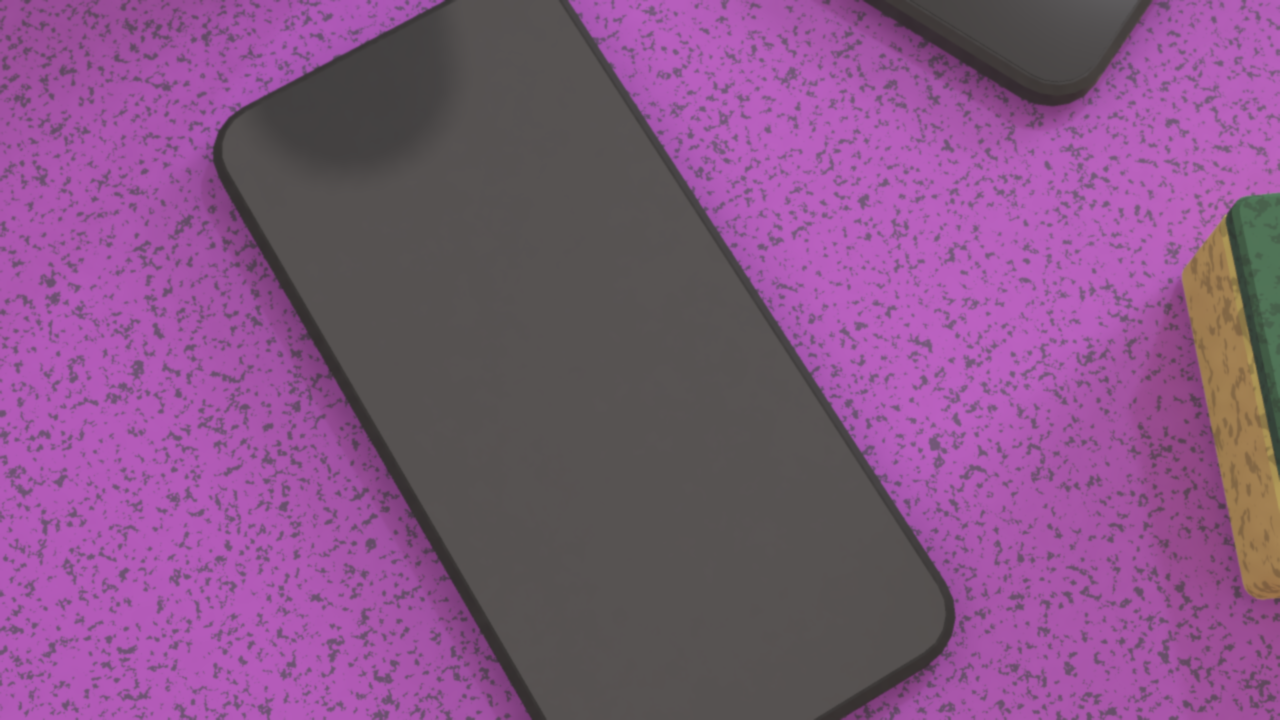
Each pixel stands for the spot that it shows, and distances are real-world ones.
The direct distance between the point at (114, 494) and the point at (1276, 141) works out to 22 cm.
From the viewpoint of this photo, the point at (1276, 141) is 39 cm away.
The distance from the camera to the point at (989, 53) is 39 cm.
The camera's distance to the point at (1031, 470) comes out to 37 cm.
